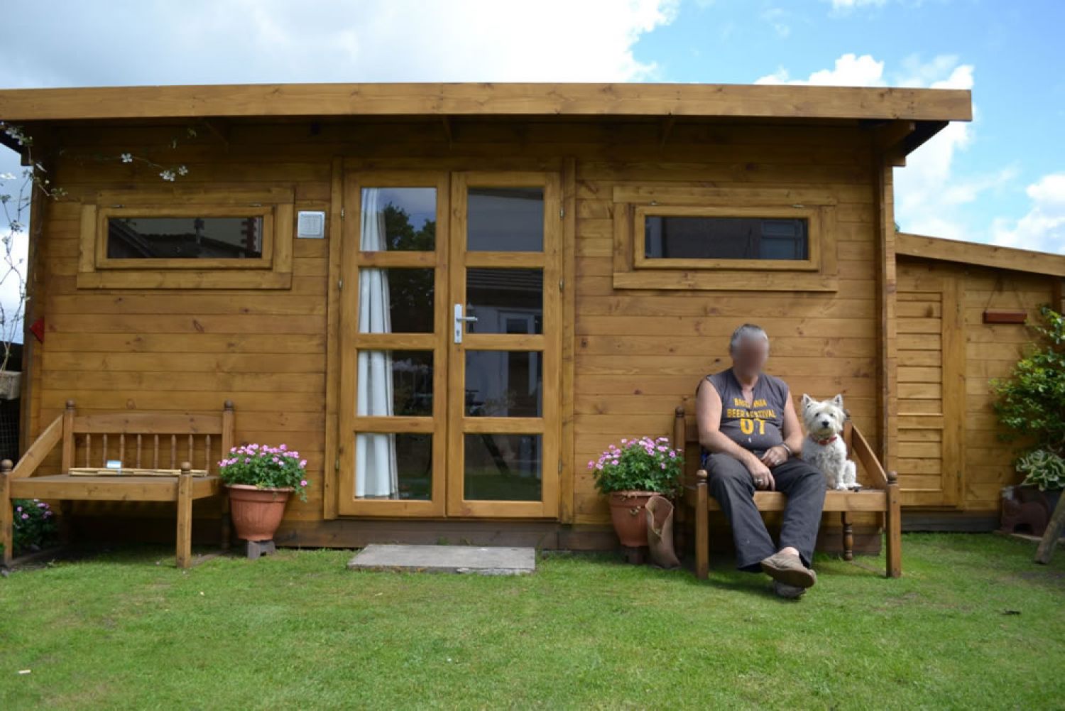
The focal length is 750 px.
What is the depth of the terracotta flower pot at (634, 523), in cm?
409.4
